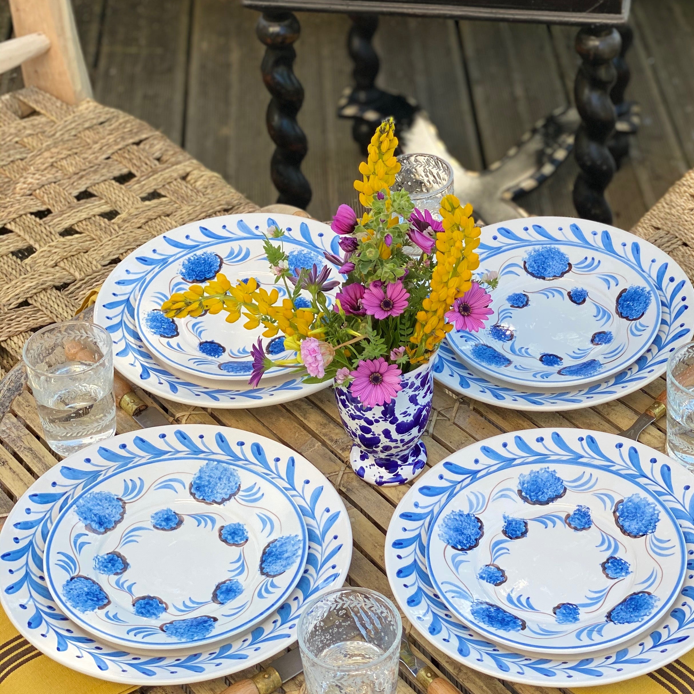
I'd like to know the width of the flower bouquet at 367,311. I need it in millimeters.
266
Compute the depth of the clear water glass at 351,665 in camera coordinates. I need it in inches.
55.5
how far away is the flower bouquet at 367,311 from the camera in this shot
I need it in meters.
1.500
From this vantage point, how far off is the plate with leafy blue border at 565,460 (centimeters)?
160.2
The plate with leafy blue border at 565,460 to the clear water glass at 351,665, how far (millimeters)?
282
